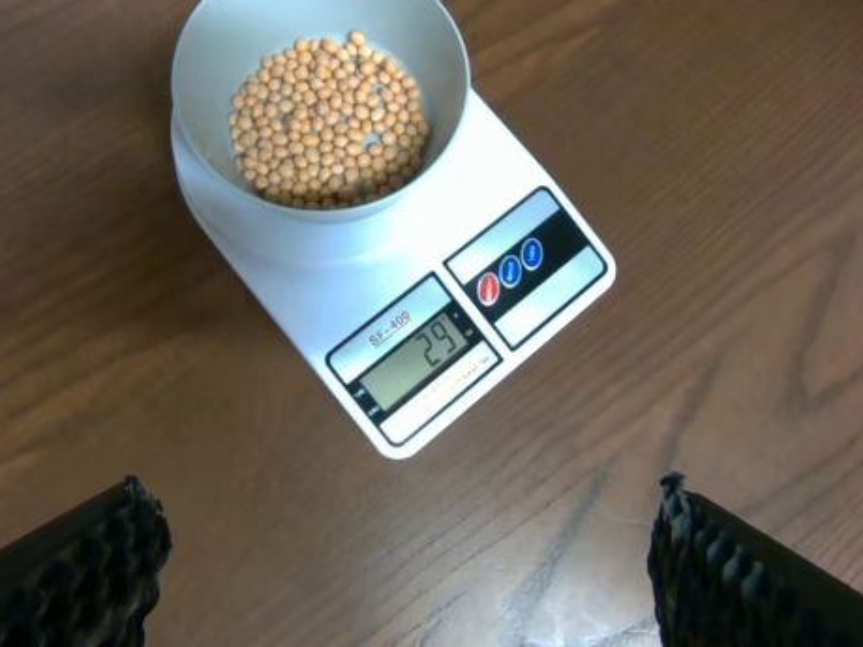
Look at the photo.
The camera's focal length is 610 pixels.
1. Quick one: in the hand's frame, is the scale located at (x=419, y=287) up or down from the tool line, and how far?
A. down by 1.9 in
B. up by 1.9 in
A
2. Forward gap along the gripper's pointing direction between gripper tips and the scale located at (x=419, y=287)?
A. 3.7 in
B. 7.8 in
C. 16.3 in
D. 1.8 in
B
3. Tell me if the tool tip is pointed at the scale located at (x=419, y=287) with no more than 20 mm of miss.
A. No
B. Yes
A
